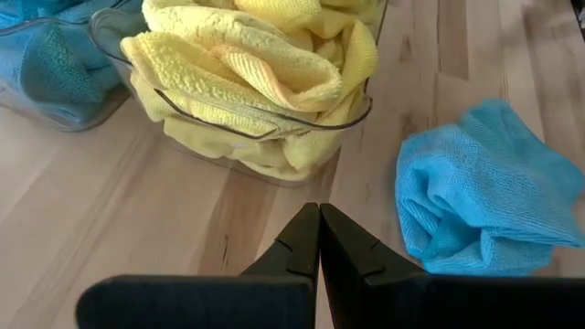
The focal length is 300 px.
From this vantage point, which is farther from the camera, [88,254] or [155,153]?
[155,153]

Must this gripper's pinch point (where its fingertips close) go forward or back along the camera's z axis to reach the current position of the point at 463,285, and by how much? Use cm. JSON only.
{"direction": "back", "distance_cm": 7.4}

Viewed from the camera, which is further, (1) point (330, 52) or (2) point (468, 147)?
(2) point (468, 147)

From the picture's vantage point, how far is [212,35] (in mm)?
144

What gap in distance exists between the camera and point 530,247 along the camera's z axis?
21.5cm

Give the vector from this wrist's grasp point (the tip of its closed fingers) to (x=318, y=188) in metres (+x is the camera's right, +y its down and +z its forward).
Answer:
(0.010, -0.001, 0.142)

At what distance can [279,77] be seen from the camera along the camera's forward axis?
0.496ft

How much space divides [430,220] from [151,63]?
8.67 inches

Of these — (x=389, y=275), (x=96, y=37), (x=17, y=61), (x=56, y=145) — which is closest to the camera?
(x=389, y=275)

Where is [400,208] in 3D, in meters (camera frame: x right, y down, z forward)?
(0.087, 0.034, 0.244)

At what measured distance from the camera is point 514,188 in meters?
0.216

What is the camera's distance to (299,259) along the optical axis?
2.56 inches

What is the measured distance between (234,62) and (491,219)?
0.199m

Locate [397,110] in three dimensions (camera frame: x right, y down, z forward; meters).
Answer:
(0.106, -0.060, 0.306)

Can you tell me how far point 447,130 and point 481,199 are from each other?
6.2 cm

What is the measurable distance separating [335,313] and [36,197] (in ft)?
0.793

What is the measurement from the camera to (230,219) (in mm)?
229

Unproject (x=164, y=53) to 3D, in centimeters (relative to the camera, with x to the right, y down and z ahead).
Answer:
(-5.6, -5.0, 12.8)

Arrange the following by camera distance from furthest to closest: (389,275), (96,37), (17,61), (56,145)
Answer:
(56,145) → (17,61) → (96,37) → (389,275)

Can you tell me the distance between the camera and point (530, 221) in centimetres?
20.6

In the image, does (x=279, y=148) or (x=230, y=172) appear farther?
(x=230, y=172)

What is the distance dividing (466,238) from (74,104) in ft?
1.081

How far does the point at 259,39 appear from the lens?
0.470 feet

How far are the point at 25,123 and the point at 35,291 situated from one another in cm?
13.7

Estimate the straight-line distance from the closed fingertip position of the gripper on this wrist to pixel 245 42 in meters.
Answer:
0.092

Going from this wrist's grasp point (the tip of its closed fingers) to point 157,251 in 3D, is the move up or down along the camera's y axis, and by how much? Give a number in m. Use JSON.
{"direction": "down", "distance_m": 0.041}

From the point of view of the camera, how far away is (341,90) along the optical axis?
0.151 m
